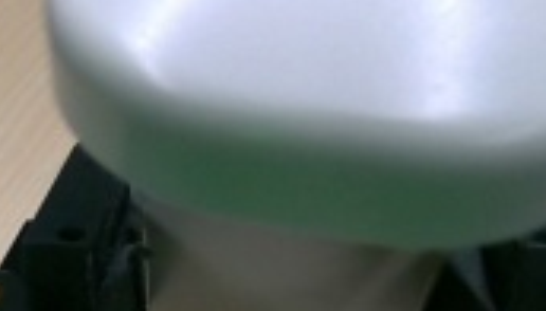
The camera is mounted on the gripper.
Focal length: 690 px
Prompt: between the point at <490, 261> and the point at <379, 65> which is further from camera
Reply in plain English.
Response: The point at <490, 261> is the more distant one.

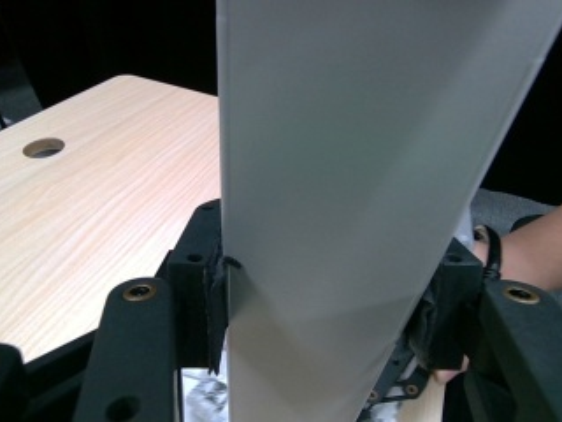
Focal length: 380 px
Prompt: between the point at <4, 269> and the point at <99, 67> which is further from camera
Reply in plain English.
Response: The point at <99, 67> is the more distant one.

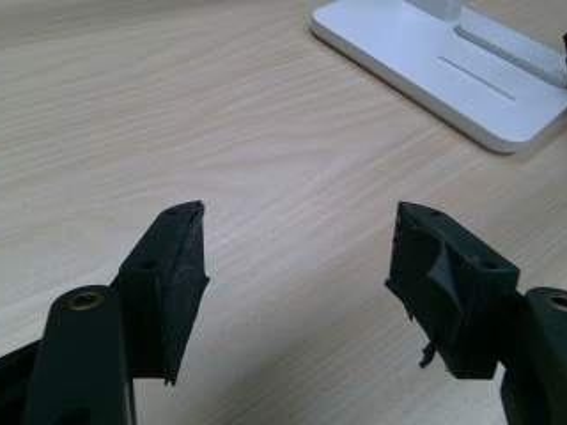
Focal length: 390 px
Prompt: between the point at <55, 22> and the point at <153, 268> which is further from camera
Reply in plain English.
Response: The point at <55, 22> is the more distant one.

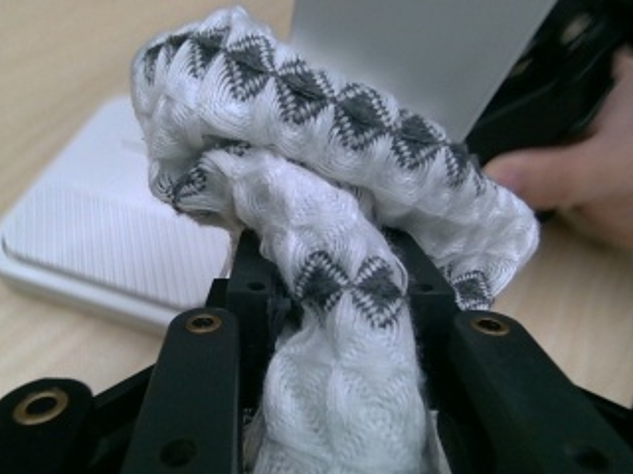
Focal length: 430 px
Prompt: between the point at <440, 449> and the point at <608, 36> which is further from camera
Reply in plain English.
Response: The point at <608, 36> is the more distant one.

